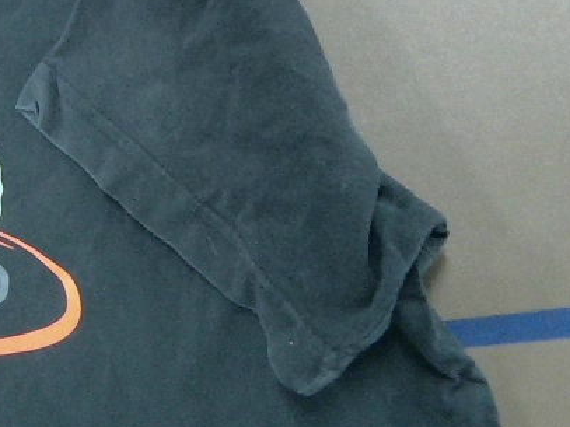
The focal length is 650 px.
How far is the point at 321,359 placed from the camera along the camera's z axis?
0.741ft

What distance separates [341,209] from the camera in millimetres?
222

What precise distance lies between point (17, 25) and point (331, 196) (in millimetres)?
180

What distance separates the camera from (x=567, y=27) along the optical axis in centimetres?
23.1

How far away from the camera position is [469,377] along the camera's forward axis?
227 millimetres

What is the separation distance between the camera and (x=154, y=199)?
0.865ft

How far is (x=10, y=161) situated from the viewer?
29.3 centimetres

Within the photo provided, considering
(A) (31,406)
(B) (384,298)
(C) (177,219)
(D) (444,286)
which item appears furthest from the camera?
(A) (31,406)

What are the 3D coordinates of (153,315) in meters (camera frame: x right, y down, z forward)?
(-0.054, 0.042, 0.266)

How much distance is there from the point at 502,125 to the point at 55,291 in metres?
0.20

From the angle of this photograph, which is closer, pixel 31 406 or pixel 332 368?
pixel 332 368

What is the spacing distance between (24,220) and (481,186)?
0.20 metres

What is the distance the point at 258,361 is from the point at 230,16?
0.435ft

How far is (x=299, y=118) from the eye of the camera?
0.23m

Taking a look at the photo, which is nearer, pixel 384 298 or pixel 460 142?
pixel 384 298

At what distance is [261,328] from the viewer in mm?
252

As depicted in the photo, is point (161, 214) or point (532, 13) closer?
point (532, 13)

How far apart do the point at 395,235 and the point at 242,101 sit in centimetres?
7.6

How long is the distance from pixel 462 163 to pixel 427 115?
0.071ft

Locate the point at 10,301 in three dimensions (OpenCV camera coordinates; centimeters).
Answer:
(-12.5, 4.0, 28.8)

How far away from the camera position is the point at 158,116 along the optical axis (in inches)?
10.34

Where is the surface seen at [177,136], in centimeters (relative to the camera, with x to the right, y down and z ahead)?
(-4.4, -3.1, 25.8)

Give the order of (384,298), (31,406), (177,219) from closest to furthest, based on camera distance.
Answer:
(384,298) < (177,219) < (31,406)
